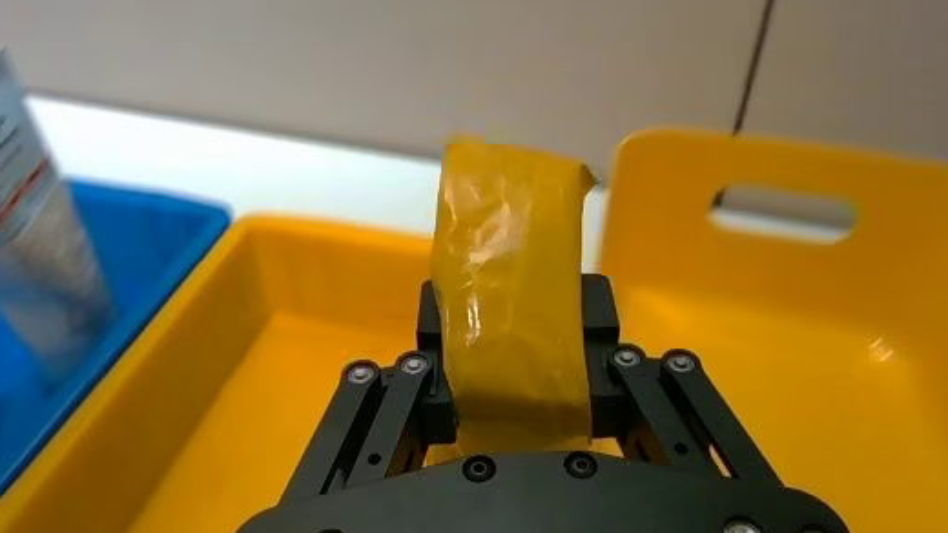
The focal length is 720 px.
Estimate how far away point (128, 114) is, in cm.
63.8
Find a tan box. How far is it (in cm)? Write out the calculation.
Pixel: (513, 232)
Edges: (434, 296), (580, 297)
Apparent size = √((580 − 434)² + (297 − 296)²) = 146 px
Real size ≈ 3.1 cm
Distance = focal length × real size / apparent size = 720 × 3.1 / 146 = 15.3 cm
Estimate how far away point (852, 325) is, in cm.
43.2
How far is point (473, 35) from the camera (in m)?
0.517
